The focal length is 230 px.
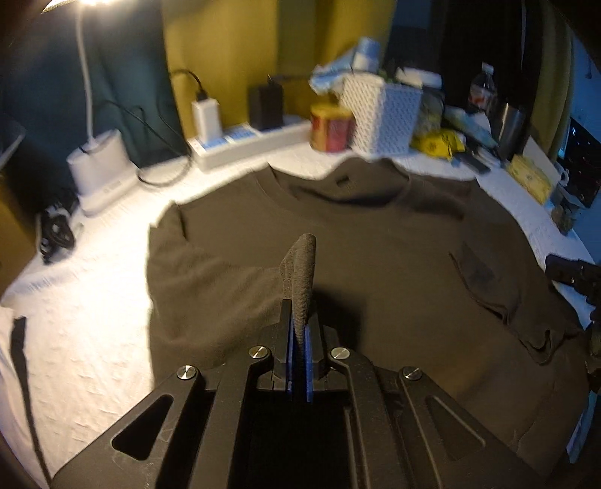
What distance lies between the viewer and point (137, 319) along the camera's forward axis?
5.34 inches

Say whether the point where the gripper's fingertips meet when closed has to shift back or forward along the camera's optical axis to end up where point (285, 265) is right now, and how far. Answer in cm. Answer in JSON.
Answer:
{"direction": "forward", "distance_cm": 2.8}

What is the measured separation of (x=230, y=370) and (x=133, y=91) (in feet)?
1.123

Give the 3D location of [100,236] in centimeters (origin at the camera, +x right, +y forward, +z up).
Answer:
(-21.8, 18.6, 1.4)

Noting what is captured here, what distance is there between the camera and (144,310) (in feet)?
0.465

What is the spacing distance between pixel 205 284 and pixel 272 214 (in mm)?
90

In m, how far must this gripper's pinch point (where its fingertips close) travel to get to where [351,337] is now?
0.042

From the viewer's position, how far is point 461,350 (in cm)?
12.7

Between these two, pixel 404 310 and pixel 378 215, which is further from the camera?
pixel 378 215

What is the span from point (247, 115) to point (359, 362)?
0.344 m

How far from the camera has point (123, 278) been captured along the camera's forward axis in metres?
0.157

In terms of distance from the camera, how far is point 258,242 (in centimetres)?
18.5

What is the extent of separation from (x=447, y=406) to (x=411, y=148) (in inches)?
15.51

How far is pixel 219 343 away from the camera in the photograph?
0.119m

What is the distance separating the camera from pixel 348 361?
0.238ft

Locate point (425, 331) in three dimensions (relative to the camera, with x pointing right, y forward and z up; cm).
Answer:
(9.1, 14.0, -5.9)

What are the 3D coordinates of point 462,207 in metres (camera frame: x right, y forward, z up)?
(0.185, 0.208, 0.046)

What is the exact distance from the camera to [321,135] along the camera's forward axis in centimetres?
29.0

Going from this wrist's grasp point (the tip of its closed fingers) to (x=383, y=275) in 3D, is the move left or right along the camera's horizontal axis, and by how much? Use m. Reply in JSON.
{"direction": "right", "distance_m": 0.067}

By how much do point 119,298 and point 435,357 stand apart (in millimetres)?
244

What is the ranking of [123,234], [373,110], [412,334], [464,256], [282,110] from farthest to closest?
[282,110] > [373,110] > [123,234] > [464,256] > [412,334]

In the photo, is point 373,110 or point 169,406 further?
point 373,110

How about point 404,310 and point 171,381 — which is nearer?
point 171,381

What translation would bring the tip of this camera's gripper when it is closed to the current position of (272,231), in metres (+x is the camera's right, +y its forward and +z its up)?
(-0.021, 0.063, 0.049)

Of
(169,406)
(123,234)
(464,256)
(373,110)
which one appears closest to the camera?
(169,406)

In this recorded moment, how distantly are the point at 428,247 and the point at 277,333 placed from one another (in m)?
0.168

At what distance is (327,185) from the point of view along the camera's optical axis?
0.755ft
